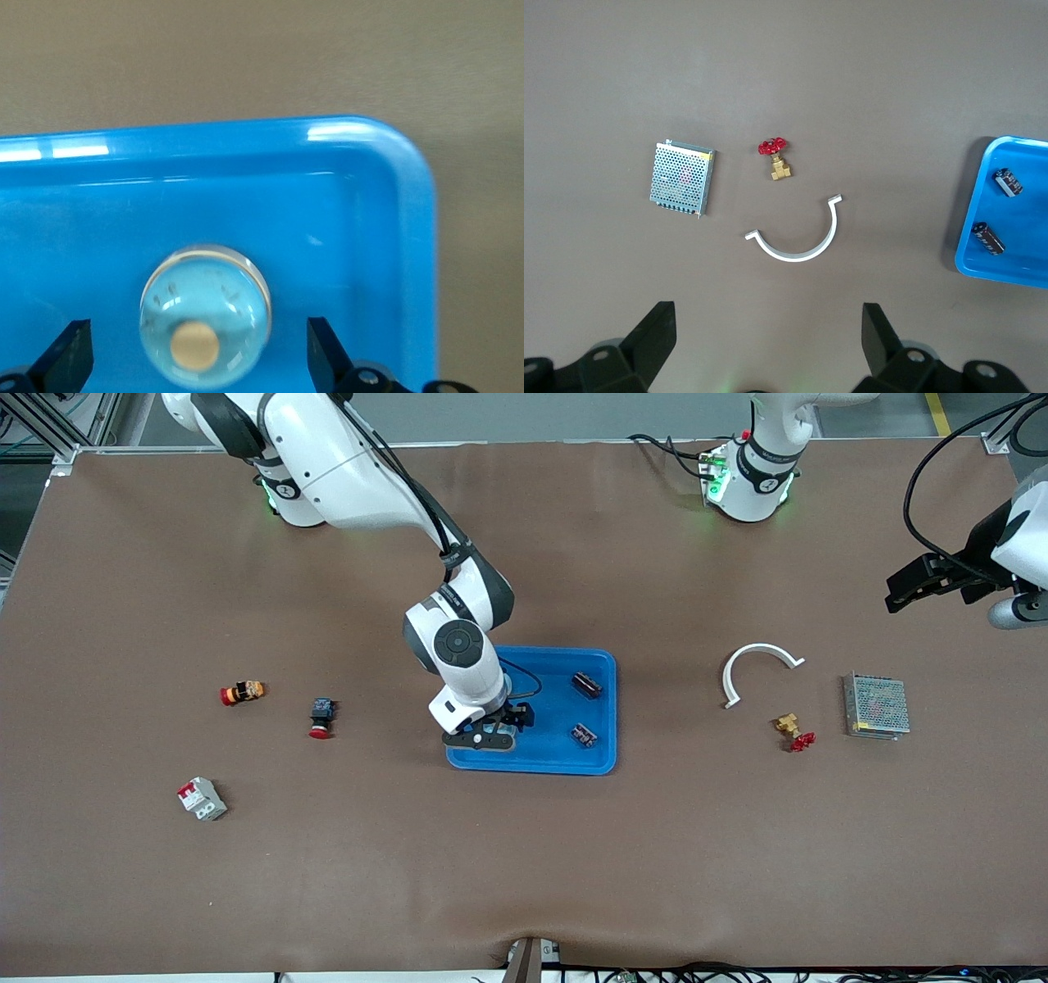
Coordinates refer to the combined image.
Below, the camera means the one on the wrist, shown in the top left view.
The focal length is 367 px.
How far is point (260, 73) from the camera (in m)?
0.18
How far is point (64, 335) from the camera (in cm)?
13.4
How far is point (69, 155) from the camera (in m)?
0.15
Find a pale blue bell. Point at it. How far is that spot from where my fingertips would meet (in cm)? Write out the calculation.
Where the fingertips would meet: at (199, 325), depth: about 16.4 cm
Pale blue bell: at (204, 317), depth: about 14.8 cm
Ahead = object depth - fingertip depth = 14.8 - 16.4 = -1.6 cm
Right of the fingertips: about 0.3 cm
Down from the fingertips: about -0.9 cm
Distance = sqrt(ahead^2 + right^2 + down^2) = sqrt((-1.6)^2 + 0.3^2 + (-0.9)^2) = 1.9 cm
